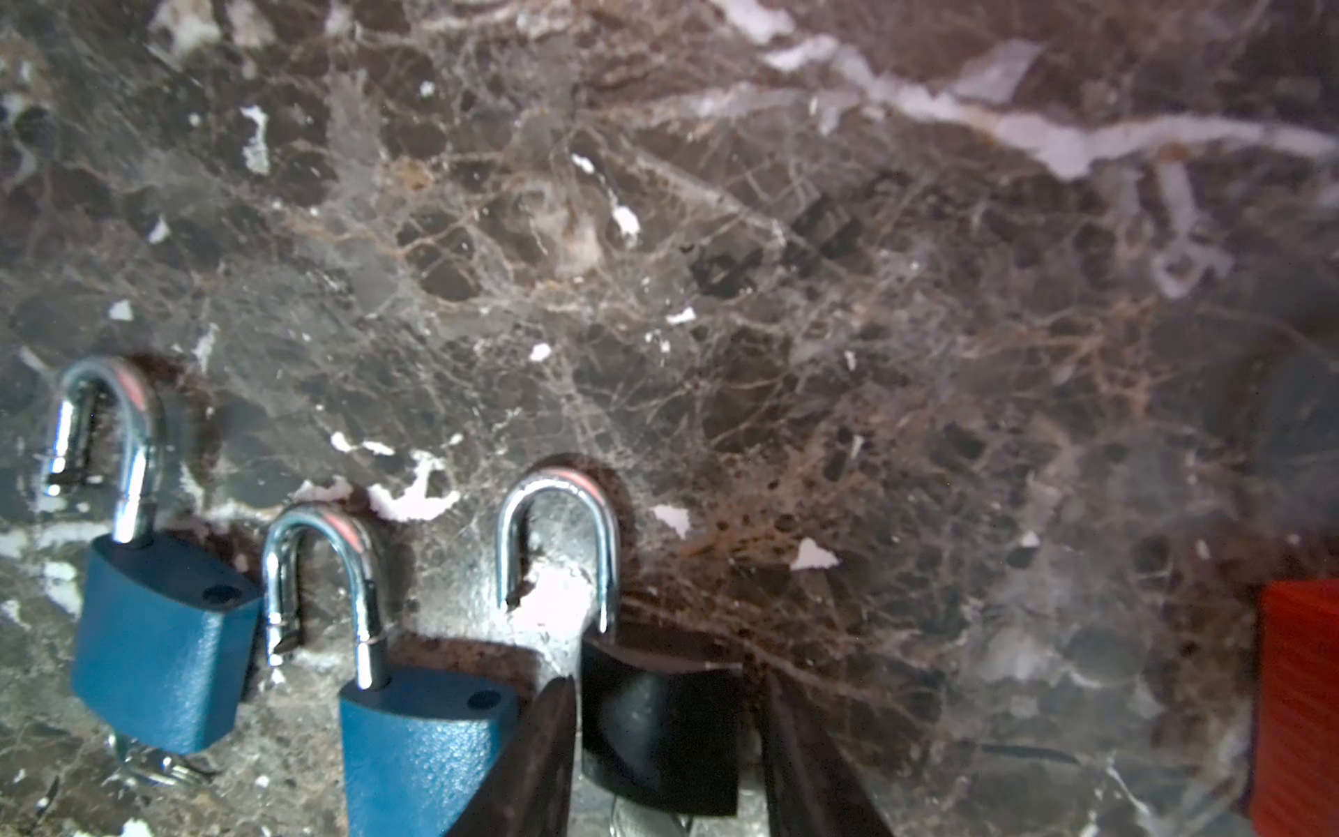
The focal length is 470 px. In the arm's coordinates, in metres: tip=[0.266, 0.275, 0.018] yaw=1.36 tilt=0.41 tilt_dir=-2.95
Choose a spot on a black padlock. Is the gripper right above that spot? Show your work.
Black padlock: pixel (660, 731)
Going straight down, the gripper lands at: (659, 702)
Gap right in the picture ~ 0.003 m
Gap up in the picture ~ 0.002 m
Picture right, in the arm's axes = (cos(yaw), sin(yaw)) = (cos(1.36), sin(1.36)) = (0.209, 0.978)
Picture up, in the arm's axes = (-sin(yaw), cos(yaw)) = (-0.978, 0.209)
Move = gap right * picture right + gap up * picture up = 0.003 * (0.209, 0.978) + 0.002 * (-0.978, 0.209) = (-0.001, 0.003) m
Target = tip + move = (0.266, 0.275) + (-0.001, 0.003) = (0.265, 0.278) m
Length of the move = sqrt((-0.001)**2 + 0.003**2) = 0.003 m
Lined up (within 0.02 m)? 0.003 < 0.02, so yes
